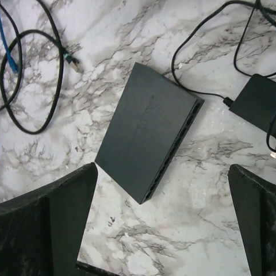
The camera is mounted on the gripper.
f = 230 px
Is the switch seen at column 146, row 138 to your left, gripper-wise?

Yep.

